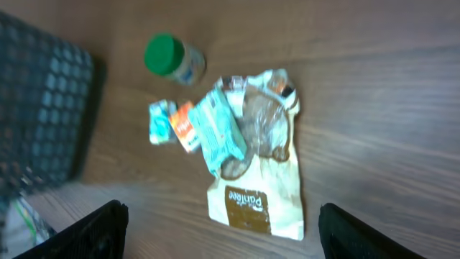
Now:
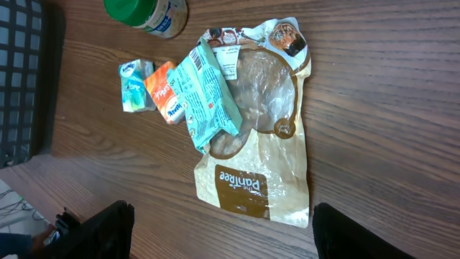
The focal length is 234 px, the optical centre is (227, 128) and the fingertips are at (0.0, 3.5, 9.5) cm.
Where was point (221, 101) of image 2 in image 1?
[230, 132]
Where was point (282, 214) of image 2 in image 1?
[281, 229]
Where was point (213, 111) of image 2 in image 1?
[224, 141]
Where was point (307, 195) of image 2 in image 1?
[301, 210]
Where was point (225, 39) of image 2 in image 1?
[234, 86]
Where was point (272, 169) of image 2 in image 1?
[271, 187]
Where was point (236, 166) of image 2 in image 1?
[242, 185]
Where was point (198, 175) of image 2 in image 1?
[210, 196]
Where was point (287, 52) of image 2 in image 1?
[280, 95]
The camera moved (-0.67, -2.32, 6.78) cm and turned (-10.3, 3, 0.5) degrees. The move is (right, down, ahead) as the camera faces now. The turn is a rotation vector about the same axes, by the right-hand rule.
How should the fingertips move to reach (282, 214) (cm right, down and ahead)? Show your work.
Same point in image 1: (281, 229)
Lens distortion: small
Without the rotation = (281, 229) rotated by (10.3, -3, -0.5) degrees = (266, 181)
Shift in y = 181 - 214 = -33 px
Pixels from centre = 181 - 128 = 53 px
Depth = (focal length * move down - pixels from centre * move ahead) / shift = (234 * (-2.32) - 53 * 6.78) / (-33) = (-542.88 - 359.34) / (-33) = -902.22 / (-33) = 27.3 cm
Right of the camera = (x - centre x) * depth / focal length = (282 - 227) * 27.3 / 234 = 6.4 cm
Down from the camera = (y - centre y) * depth / focal length = (214 - 128) * 27.3 / 234 = 10.0 cm
Offset = (right, down, depth) - fingertips = (6.4, 10.0, 27.3) - (0.0, 3.5, 9.5) = (6.4, 6.5, 17.8) cm
Between the fingers? no
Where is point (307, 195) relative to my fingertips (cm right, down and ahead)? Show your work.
Same point in image 1: (301, 210)
Lens distortion: small
Without the rotation = (301, 210) rotated by (10.3, -3, -0.5) degrees = (285, 164)
Shift in y = 164 - 195 = -31 px
Pixels from centre = 164 - 128 = 36 px
Depth = (focal length * move down - pixels from centre * move ahead) / shift = (234 * (-2.32) - 36 * 6.78) / (-31) = (-542.88 - 244.08) / (-31) = -786.96 / (-31) = 25.4 cm
Right of the camera = (x - centre x) * depth / focal length = (307 - 227) * 25.4 / 234 = 8.7 cm
Down from the camera = (y - centre y) * depth / focal length = (195 - 128) * 25.4 / 234 = 7.3 cm
Offset = (right, down, depth) - fingertips = (8.7, 7.3, 25.4) - (0.0, 3.5, 9.5) = (8.7, 3.8, 15.9) cm
Between the fingers? no
